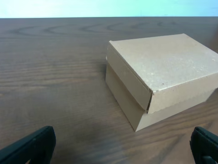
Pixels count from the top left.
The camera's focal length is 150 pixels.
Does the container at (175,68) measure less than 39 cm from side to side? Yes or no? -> Yes.
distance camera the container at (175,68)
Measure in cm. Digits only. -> 22.5
